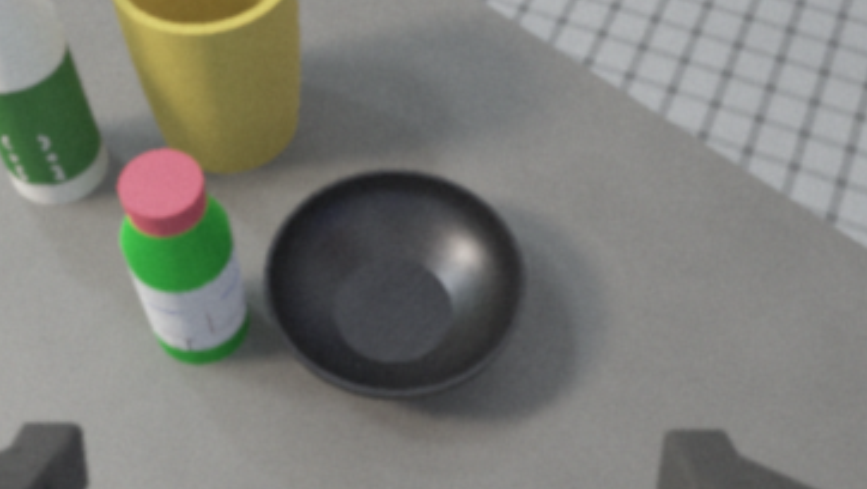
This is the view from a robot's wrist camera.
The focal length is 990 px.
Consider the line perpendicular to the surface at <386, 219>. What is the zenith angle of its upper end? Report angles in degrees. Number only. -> 38
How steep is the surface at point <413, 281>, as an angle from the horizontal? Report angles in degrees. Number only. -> 0
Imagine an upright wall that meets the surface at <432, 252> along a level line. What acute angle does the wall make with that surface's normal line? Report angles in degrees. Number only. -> 28
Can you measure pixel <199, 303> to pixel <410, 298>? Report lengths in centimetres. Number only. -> 10
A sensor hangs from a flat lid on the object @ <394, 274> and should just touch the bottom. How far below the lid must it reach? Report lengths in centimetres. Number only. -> 3
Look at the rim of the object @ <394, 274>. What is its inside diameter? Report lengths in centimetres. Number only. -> 11
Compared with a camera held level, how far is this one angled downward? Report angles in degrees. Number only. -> 57
